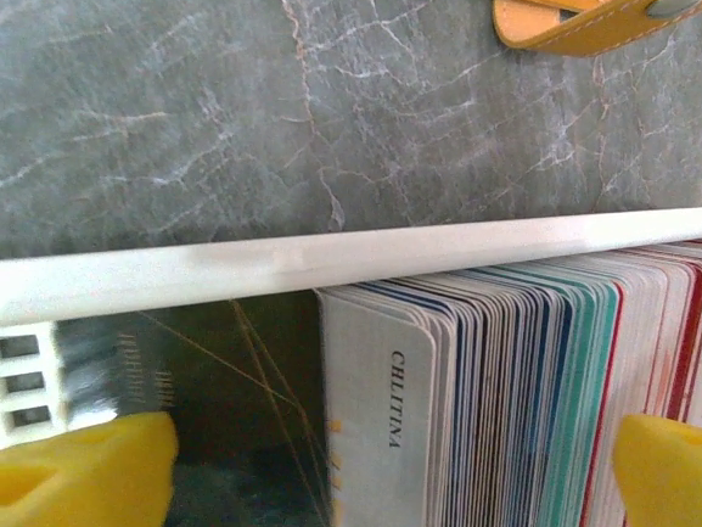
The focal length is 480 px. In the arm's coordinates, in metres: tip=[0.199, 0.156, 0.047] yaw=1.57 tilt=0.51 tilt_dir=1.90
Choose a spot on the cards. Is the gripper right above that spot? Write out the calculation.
Cards: pixel (510, 396)
Spot straight below the gripper: (396, 436)
Error right in the picture ≈ 0.014 m
Error up in the picture ≈ 0.014 m
Picture right, in the arm's axes = (cos(yaw), sin(yaw)) = (cos(1.57), sin(1.57)) = (0.001, 1.000)
Picture up, in the arm's axes = (-sin(yaw), cos(yaw)) = (-1.000, 0.001)
Move = error right × picture right + error up × picture up = 0.014 × (0.001, 1.000) + 0.014 × (-1.000, 0.001) = (-0.014, 0.014) m
Target = tip + move = (0.199, 0.156) + (-0.014, 0.014) = (0.185, 0.170) m
Length of the move = √((-0.014)² + 0.014²) = 0.01980 m
Lined up (within 0.02 m)? 0.01980 < 0.02, so yes
